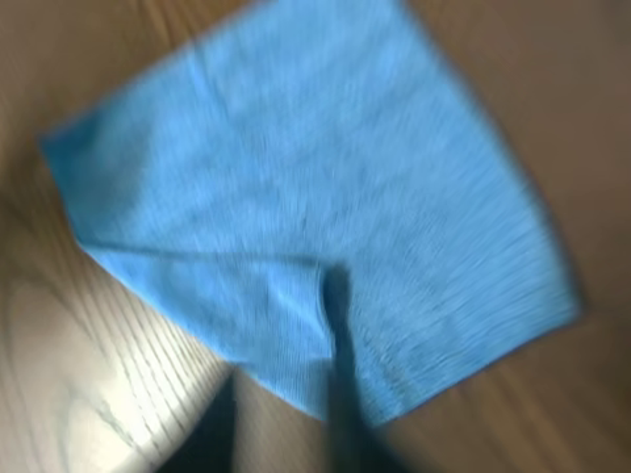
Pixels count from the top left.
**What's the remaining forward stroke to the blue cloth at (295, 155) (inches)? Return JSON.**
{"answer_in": 9}

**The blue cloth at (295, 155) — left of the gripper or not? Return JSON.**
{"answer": false}

